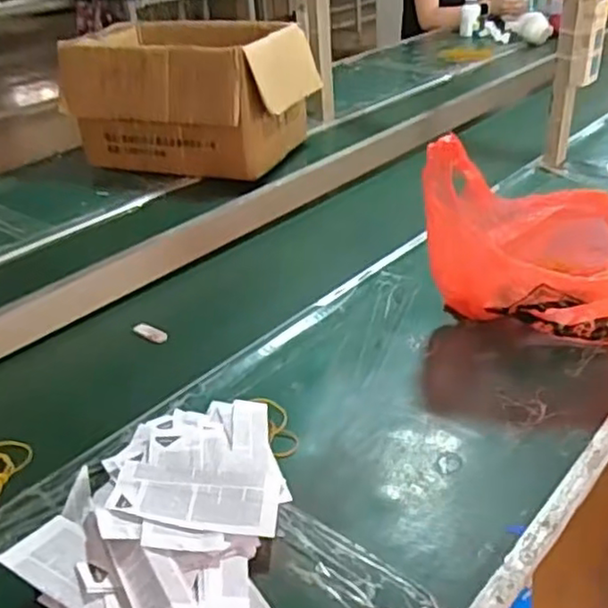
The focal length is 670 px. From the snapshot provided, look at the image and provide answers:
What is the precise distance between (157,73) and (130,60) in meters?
0.056

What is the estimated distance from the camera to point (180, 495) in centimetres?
58.2

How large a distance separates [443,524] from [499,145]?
143.4 cm

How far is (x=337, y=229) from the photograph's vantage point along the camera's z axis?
117.1 cm

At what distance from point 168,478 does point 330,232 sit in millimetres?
650

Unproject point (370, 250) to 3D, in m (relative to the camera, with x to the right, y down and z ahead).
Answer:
(0.115, -0.092, 1.170)

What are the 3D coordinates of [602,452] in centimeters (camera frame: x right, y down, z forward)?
(29.0, 14.4, 63.4)

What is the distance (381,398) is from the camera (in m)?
0.739

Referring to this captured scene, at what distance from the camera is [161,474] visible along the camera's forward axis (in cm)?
60.1

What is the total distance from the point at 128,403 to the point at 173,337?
0.363 ft

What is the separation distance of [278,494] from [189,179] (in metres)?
0.853

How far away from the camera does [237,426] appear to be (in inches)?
26.95

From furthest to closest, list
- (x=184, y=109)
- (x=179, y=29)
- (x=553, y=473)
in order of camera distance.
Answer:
(x=179, y=29) → (x=184, y=109) → (x=553, y=473)

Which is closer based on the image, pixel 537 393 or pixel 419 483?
pixel 419 483

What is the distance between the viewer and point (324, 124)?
1554 millimetres

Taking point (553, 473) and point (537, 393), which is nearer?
point (553, 473)

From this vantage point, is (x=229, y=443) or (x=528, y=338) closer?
(x=229, y=443)

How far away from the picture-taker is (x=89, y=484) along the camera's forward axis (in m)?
0.616

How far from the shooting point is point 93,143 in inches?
54.01

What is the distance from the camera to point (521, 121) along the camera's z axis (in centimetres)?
178.1

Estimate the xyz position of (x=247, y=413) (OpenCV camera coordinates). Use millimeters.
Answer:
(-59, 116, 706)

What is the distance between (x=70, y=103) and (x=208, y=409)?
854 mm

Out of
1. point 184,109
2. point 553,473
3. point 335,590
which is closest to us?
point 335,590
